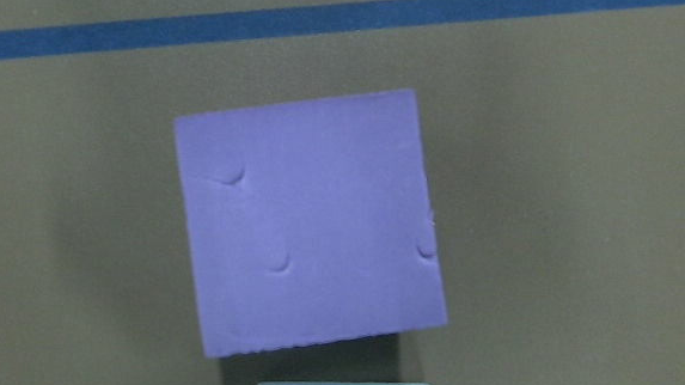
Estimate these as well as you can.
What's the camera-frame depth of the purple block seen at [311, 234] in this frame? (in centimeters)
It's 13.7 cm away.
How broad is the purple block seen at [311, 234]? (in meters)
My estimate is 0.060 m.
